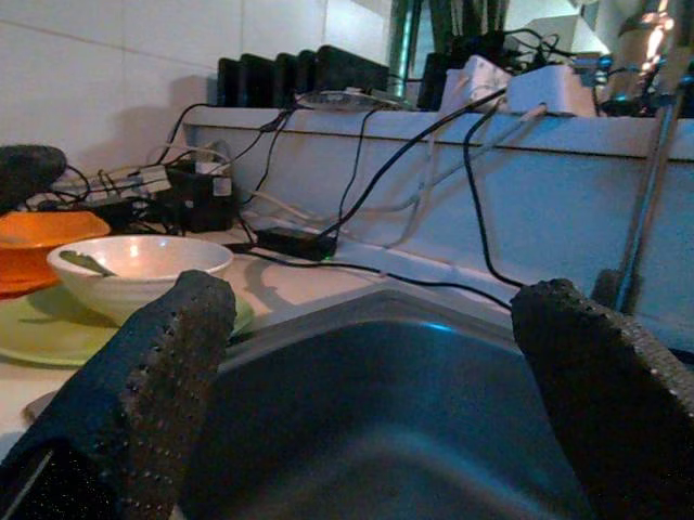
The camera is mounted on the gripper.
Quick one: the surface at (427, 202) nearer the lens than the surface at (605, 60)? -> no
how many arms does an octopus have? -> eight arms
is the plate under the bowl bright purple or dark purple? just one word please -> green
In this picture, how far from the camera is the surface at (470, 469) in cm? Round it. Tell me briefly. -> Estimated at 48 centimeters.
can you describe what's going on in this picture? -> it's a view over a sink set into a light countertop, with two dark gripper fingers reaching in from the sides. dishes sit on the left, and a tangle of cables and electronics runs along the counter and the ledge behind it.
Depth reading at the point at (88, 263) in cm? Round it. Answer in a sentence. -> It's about 36 centimeters away.
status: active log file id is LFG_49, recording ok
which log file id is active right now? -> the active log file id is LFG_49.
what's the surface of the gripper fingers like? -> they're dark and covered in small raised bumps.
